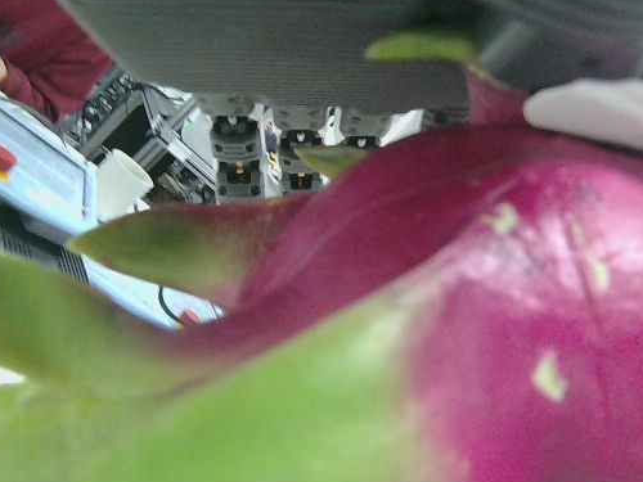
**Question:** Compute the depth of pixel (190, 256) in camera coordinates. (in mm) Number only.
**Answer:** 110

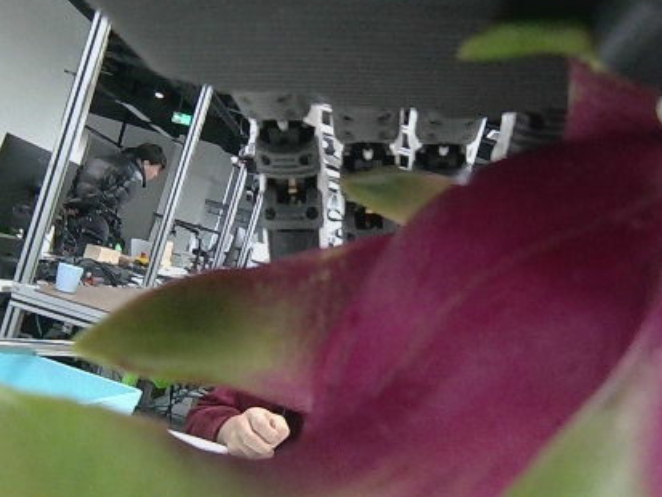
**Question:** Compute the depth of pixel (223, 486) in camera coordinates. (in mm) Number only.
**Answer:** 82

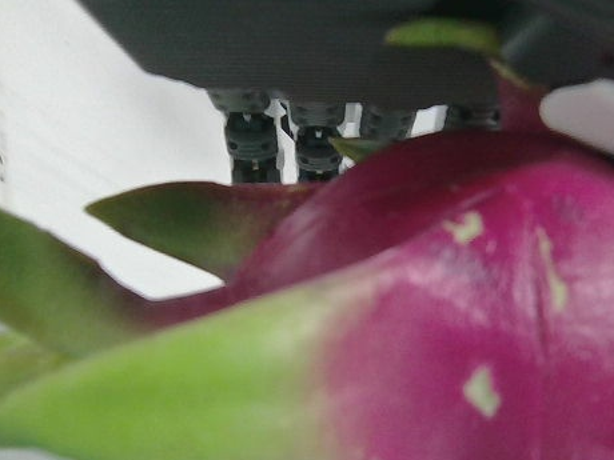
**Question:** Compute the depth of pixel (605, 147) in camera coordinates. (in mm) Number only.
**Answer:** 82

